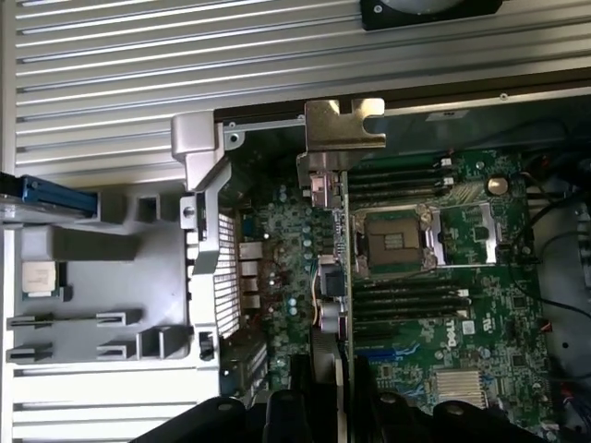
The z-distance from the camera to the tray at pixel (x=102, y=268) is 43.3 cm.
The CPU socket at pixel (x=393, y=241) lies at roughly 38.8 cm from the camera.
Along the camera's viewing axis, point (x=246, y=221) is 40.2 cm out.
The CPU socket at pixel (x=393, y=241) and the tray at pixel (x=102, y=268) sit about 34.1 cm from each other.
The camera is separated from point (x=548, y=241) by 38.3 cm.
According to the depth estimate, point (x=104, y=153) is 45.4 cm from the camera.
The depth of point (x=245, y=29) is 45.3 cm.
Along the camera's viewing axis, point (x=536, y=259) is 36.5 cm out.
